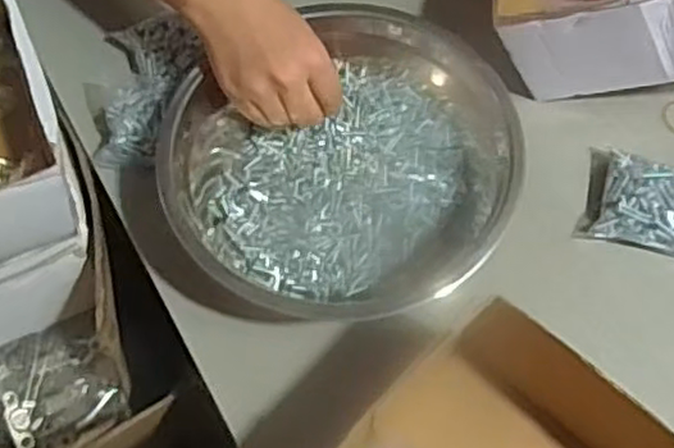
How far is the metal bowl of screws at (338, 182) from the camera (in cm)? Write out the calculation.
Opposite edges: (155, 161), (526, 161)
Real size ≈ 27.5 cm
Size in the image = 526 - 155 = 371 px
Focal length ≈ 800 px
Depth = focal length · real size / size in the image = 800 · 27.5 / 371 = 59.3 cm
